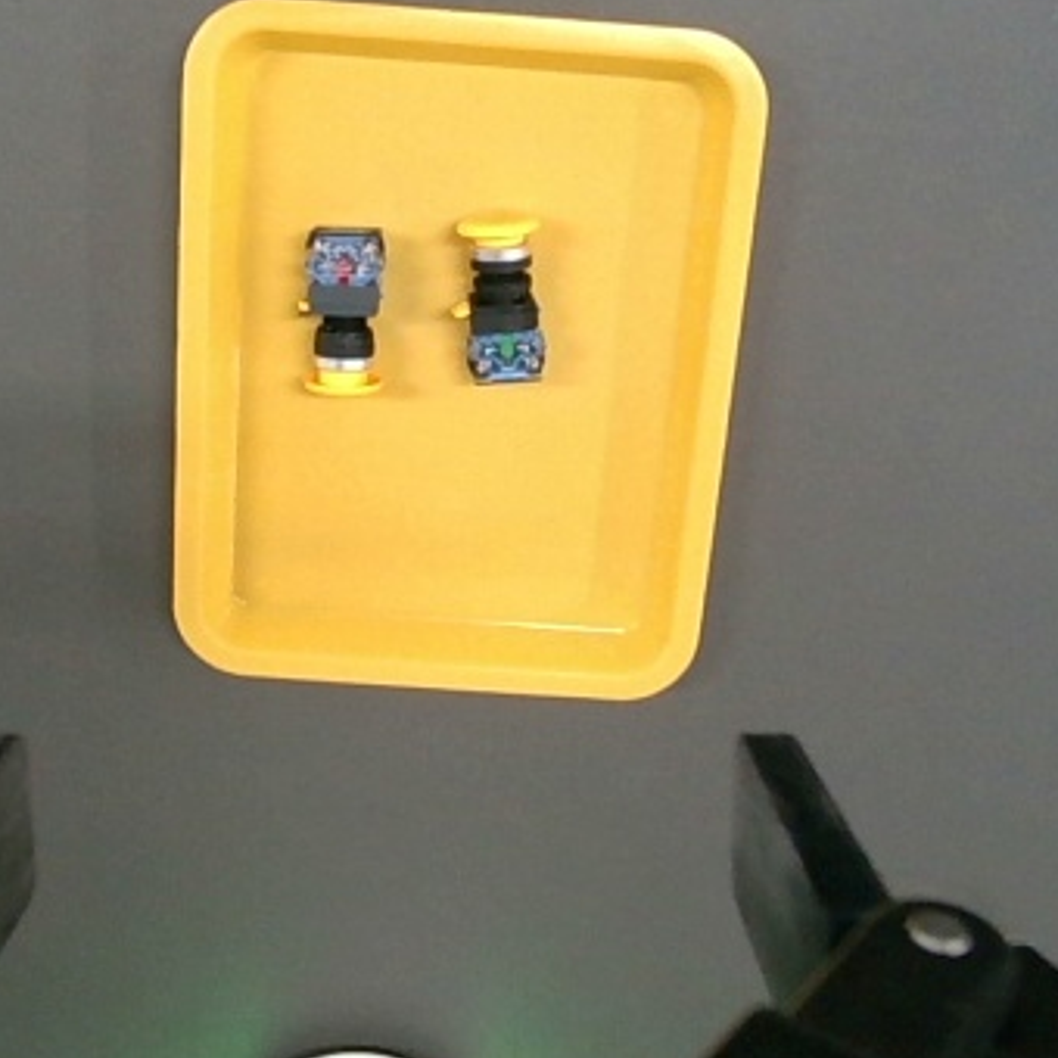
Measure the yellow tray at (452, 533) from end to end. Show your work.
Real span ≈ 33.4 cm
Endpoints: (433, 685), (481, 14)
Span in pixels = √((481 - 433)² + (685 - 14)²) = 673 px
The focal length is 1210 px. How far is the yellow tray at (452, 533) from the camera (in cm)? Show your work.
Depth = focal length · real span / span in pixels = 1210 · 33.4 / 673 = 60.1 cm
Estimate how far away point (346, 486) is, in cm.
61.9
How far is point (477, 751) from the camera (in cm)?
65.6
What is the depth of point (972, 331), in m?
0.60
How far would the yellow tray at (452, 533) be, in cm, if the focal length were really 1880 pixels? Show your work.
Depth = focal length · real span / span in pixels = 1880 · 33.4 / 673 = 93.3 cm
